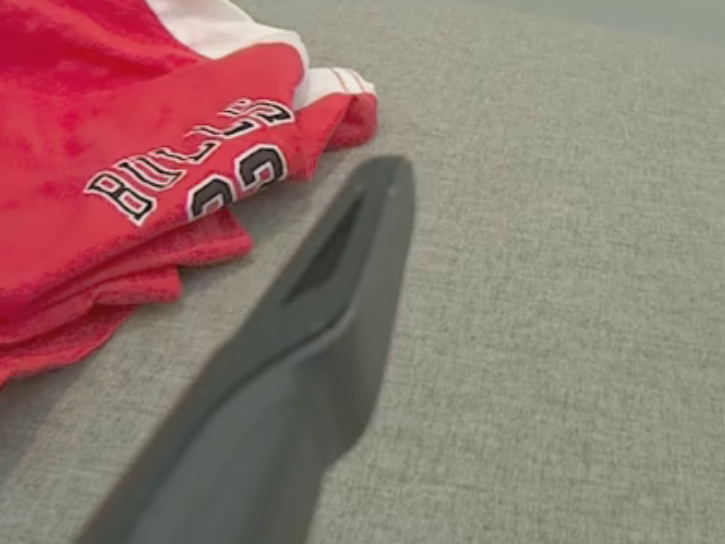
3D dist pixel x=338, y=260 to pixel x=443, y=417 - 0.15 m.
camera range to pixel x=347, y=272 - 0.09 m.
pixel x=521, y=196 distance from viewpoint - 0.30 m.
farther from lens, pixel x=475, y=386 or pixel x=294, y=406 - Pixel x=475, y=386.
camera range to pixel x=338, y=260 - 0.09 m.
